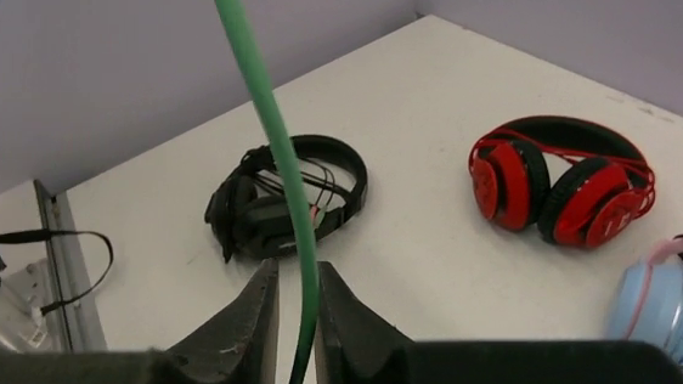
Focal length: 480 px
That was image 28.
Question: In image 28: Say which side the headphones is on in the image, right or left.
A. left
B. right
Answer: B.

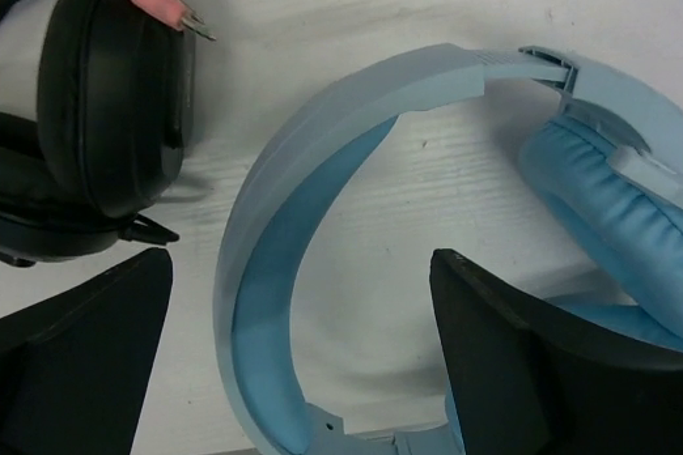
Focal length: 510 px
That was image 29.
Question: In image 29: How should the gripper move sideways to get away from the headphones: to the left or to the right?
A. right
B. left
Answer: A.

